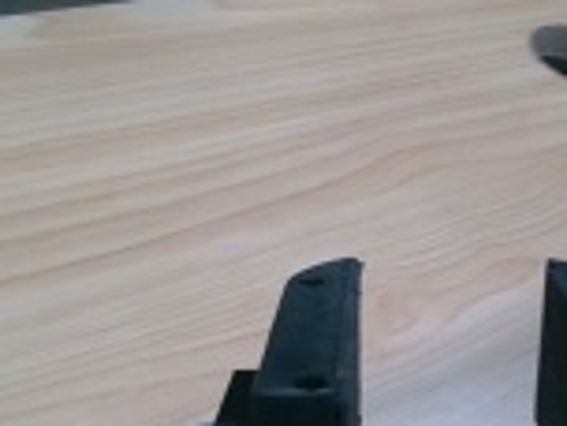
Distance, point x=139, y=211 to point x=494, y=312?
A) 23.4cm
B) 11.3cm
B
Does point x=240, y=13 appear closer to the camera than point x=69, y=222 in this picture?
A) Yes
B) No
B
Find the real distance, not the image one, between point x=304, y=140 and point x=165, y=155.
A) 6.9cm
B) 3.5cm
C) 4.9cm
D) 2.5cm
C
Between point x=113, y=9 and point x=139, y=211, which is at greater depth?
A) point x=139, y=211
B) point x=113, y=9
B
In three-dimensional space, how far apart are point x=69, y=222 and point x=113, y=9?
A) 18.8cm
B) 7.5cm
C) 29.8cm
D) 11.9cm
D
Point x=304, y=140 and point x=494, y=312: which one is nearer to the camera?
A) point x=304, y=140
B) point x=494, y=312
B
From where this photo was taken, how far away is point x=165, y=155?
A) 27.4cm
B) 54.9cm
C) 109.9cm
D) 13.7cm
A
